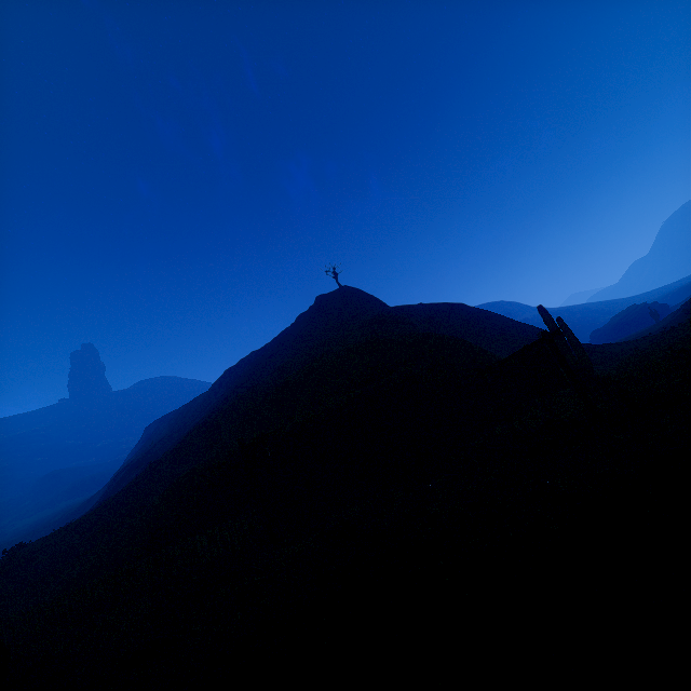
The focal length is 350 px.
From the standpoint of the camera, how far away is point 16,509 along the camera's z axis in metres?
78.6

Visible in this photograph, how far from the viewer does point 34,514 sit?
74.4 m

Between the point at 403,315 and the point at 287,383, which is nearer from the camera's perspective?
the point at 287,383

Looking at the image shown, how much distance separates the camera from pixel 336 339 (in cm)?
2895

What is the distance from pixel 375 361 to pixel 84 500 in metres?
76.3

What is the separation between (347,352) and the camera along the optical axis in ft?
64.7

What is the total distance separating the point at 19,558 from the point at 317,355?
73.3 ft

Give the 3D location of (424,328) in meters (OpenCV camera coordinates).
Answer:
(7.09, -1.50, 30.88)

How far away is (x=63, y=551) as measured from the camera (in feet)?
68.6

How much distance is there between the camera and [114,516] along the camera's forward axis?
22578mm

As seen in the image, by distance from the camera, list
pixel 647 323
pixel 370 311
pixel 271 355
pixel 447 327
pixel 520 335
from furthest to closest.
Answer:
pixel 647 323
pixel 271 355
pixel 370 311
pixel 447 327
pixel 520 335

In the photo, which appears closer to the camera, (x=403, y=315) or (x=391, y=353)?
(x=391, y=353)

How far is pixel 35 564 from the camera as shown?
2028 centimetres

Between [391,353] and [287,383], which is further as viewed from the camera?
[287,383]

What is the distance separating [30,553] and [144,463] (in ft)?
72.5

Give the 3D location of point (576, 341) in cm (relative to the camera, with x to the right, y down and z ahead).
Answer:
(1034, -17, 1550)

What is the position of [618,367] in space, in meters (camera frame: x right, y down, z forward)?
(13.01, 1.06, 16.48)

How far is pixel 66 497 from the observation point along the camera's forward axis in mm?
79438

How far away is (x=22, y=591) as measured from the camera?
1836 cm

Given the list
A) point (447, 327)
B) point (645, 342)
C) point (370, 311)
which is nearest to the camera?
point (645, 342)

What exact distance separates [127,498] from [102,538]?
5.04 m

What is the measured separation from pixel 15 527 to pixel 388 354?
9258 centimetres

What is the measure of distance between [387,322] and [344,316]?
11.1 meters
